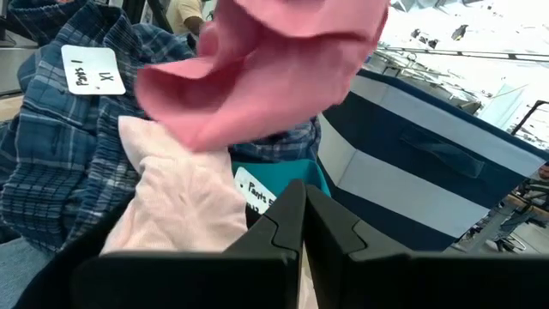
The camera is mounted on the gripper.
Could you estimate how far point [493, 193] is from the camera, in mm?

410

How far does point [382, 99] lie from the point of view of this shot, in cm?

35

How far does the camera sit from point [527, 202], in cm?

301

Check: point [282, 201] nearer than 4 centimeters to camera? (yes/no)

No.

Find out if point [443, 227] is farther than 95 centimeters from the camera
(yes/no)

No.

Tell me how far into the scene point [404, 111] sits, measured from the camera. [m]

0.35

